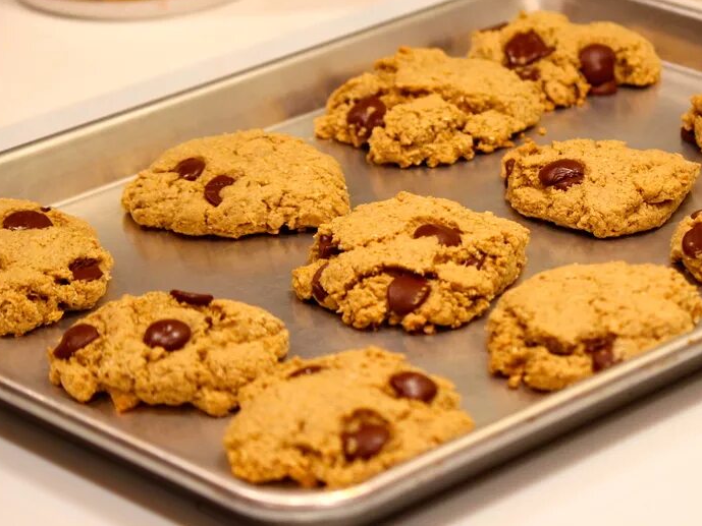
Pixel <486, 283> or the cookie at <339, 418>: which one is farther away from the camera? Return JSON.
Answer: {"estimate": "pixel <486, 283>"}
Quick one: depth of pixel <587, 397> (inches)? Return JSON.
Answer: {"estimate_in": 26.9}
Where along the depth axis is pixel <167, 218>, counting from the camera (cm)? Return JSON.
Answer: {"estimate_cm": 84.7}
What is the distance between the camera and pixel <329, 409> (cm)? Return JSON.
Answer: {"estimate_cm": 67.0}
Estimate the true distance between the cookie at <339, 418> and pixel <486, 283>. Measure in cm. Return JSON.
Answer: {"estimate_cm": 11.9}
